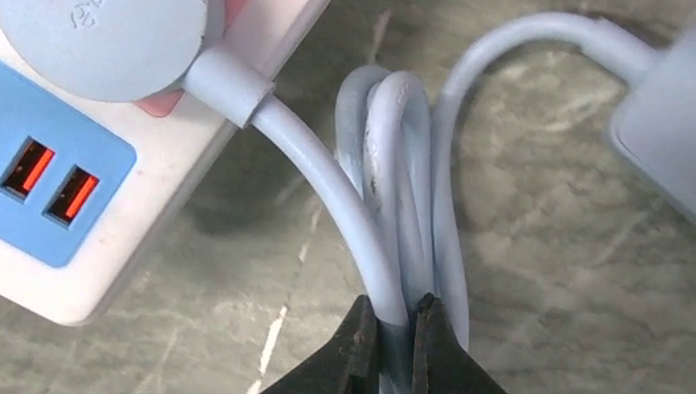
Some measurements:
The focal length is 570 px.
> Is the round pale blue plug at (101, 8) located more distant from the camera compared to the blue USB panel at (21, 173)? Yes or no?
no
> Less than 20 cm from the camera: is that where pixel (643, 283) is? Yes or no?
yes
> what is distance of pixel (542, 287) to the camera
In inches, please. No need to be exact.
Looks like 7 in.
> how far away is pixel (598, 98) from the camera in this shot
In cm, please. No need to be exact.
It's 16 cm away.
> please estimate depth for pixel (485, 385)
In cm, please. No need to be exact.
Its depth is about 8 cm.
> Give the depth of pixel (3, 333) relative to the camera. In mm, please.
Its depth is about 220 mm.
